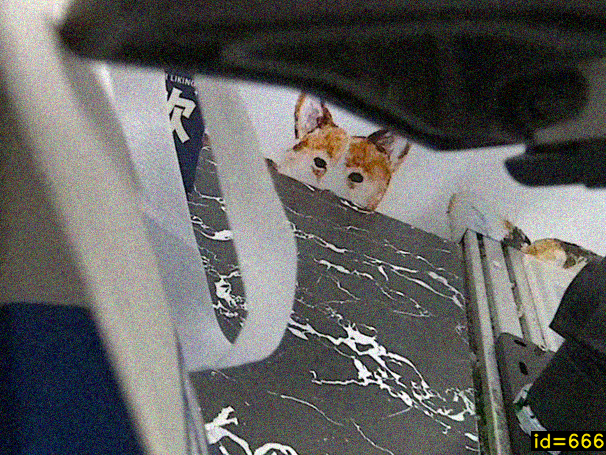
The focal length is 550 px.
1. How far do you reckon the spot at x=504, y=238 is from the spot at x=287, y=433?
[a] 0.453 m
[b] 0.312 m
[a] 0.453 m
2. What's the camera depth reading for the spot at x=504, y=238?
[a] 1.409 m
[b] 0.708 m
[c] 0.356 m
[b] 0.708 m
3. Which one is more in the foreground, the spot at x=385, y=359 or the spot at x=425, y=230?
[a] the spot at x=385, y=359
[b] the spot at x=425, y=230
[a] the spot at x=385, y=359
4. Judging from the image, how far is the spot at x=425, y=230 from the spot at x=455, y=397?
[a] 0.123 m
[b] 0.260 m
[b] 0.260 m
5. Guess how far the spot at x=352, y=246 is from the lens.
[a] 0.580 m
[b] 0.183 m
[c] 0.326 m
[a] 0.580 m
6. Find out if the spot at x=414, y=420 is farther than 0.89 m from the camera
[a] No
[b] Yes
[a] No
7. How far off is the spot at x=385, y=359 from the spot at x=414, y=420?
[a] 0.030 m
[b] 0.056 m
[b] 0.056 m
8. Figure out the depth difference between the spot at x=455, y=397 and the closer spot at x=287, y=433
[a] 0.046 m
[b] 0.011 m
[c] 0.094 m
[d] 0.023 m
[c] 0.094 m
